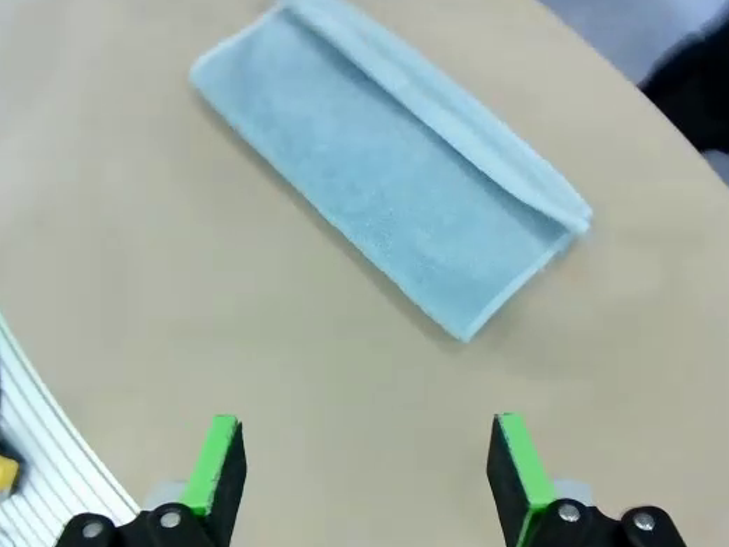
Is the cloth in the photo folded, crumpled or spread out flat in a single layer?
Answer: Folded
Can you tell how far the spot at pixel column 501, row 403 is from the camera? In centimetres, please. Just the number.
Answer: 38.2
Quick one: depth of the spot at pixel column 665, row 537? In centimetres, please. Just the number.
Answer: 7.9
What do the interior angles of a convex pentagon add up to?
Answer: 540 degrees
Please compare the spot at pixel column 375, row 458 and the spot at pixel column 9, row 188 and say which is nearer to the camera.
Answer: spot at pixel column 375, row 458
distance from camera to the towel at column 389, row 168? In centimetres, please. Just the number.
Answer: 40.7
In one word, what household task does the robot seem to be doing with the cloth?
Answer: Folding
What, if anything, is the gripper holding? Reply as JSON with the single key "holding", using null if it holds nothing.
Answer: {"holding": null}
